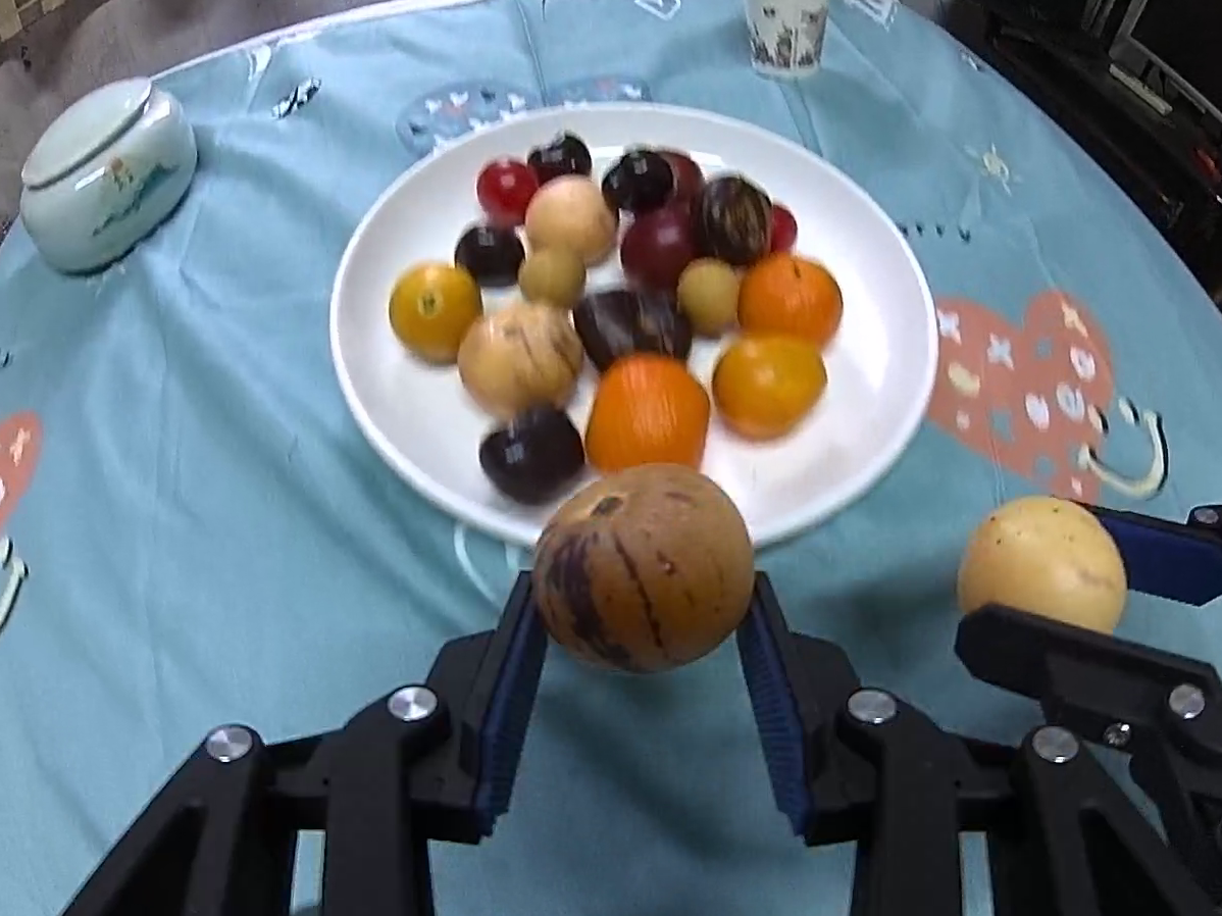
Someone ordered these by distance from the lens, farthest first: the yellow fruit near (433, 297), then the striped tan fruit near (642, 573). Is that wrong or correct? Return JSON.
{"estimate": "correct"}
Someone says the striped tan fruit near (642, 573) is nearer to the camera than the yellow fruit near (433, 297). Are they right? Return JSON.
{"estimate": "yes"}
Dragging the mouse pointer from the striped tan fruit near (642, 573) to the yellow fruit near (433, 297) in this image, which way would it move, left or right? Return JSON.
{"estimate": "left"}
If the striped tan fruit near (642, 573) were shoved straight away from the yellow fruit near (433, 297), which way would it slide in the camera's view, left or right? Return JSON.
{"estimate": "right"}
